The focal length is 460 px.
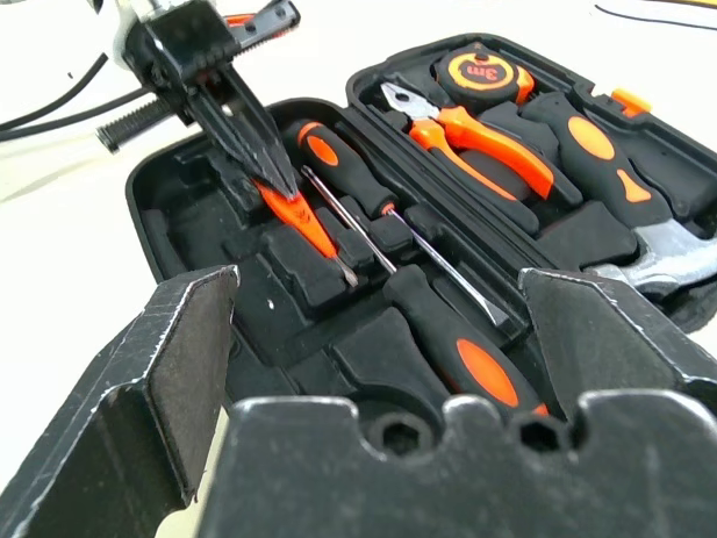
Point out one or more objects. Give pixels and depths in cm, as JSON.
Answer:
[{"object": "tape measure", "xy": [484, 69], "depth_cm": 31.8}]

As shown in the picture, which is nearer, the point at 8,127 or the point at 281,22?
the point at 281,22

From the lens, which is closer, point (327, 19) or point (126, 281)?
point (126, 281)

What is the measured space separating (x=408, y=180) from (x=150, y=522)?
0.715 ft

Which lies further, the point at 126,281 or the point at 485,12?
the point at 485,12

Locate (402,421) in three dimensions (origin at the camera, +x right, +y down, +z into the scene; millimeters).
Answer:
(5, 16, 48)

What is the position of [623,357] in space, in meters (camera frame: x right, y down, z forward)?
(0.039, 0.013, 0.067)

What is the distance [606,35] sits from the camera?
0.350 m

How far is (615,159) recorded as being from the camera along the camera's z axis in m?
0.256

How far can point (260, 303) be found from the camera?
229 millimetres

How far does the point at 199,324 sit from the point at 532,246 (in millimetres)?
184

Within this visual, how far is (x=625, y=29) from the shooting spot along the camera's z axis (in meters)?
0.336

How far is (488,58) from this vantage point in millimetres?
324

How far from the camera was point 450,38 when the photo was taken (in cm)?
33.9

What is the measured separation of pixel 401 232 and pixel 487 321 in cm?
6.1

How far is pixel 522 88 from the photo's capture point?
1.010 feet

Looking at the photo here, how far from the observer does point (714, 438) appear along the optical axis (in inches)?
1.81

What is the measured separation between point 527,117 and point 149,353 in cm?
28.8
